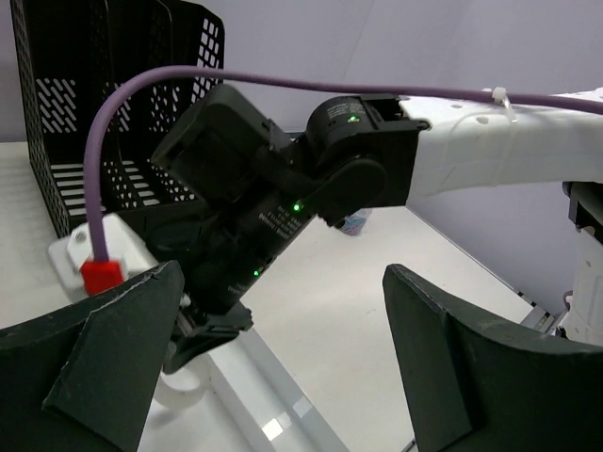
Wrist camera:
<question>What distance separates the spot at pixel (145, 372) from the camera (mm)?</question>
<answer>116 mm.</answer>
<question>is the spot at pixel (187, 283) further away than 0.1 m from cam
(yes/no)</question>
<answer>Yes.</answer>
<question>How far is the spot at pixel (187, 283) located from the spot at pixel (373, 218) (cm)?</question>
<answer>57.1 cm.</answer>
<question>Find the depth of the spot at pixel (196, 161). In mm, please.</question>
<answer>233 mm.</answer>
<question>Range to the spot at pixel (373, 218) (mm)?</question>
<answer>782 mm.</answer>
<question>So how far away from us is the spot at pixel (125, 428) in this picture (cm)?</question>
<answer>10.2 cm.</answer>
